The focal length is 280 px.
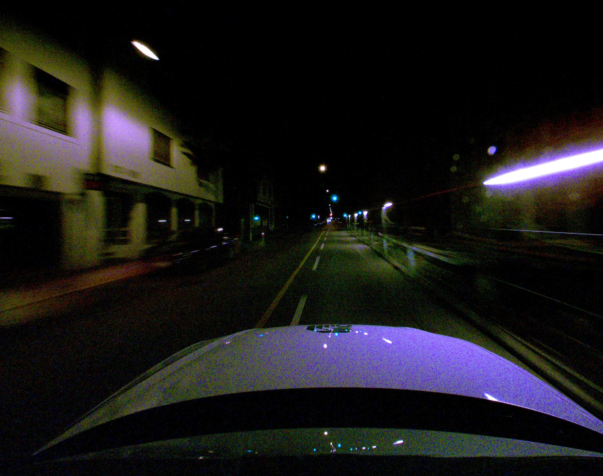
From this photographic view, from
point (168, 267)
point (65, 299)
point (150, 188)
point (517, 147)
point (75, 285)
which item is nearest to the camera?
point (65, 299)

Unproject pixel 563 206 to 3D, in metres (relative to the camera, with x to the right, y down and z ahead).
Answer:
(16.18, -1.92, 15.71)

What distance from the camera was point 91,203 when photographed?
10156 millimetres

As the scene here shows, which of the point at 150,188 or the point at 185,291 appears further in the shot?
the point at 150,188

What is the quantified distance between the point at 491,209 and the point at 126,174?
2282 centimetres

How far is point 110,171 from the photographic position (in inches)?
407

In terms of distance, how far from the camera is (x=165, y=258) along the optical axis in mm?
8685

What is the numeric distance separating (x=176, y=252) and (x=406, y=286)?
6.65 m

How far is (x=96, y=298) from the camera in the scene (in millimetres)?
6519

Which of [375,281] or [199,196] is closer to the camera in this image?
[375,281]

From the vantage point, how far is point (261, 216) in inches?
1307

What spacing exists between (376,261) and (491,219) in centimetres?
1557

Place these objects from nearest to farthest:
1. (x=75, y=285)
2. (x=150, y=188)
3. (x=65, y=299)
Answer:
(x=65, y=299) → (x=75, y=285) → (x=150, y=188)

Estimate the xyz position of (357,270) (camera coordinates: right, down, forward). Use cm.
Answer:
(174, 96, 844)

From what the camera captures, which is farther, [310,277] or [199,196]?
[199,196]

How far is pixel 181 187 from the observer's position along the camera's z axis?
14.9 m

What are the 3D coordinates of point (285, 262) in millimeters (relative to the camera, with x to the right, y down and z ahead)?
(-549, 883, 10627)

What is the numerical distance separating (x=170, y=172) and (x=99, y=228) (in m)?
4.48

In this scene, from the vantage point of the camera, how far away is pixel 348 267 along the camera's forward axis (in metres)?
9.05

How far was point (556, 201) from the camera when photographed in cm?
1580

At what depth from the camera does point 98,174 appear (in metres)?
10.2

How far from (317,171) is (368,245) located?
31543 millimetres

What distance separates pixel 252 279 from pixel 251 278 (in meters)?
0.18
